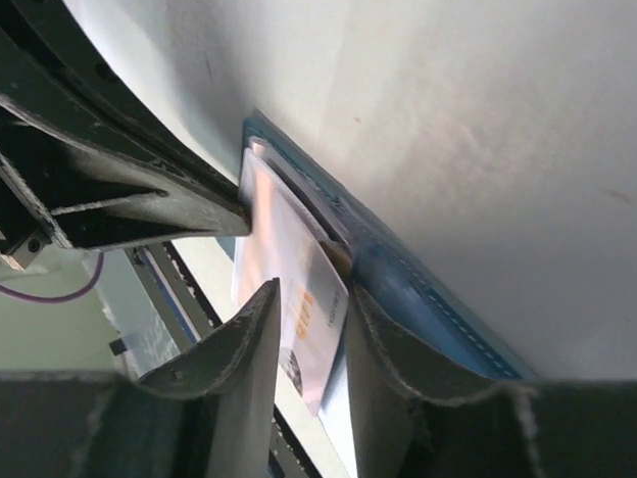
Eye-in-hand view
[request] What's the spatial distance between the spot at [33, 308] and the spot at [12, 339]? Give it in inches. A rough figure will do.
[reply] 4
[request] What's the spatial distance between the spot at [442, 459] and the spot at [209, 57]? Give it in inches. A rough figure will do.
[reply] 7
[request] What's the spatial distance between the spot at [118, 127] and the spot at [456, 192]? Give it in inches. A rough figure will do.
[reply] 5
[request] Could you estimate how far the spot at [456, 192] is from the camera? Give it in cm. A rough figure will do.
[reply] 11
